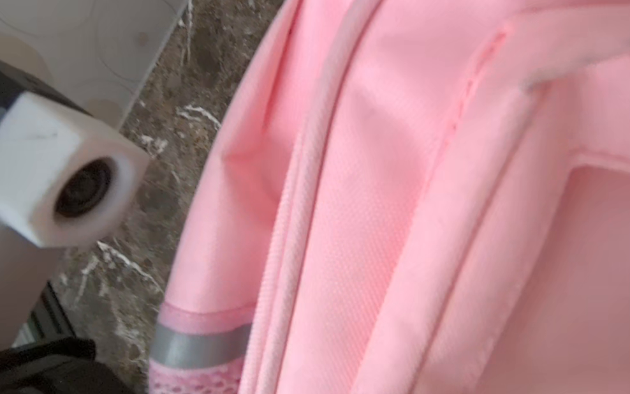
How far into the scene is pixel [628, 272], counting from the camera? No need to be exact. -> It's 0.08 m away.
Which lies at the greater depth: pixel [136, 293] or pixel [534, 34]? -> Pixel [136, 293], by depth.
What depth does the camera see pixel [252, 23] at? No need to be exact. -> That's 0.44 m.
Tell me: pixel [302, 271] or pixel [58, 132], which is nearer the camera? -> The nearer one is pixel [302, 271].
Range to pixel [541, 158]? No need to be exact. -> It's about 0.08 m away.
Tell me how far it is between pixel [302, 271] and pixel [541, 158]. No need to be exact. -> It comes to 0.05 m.
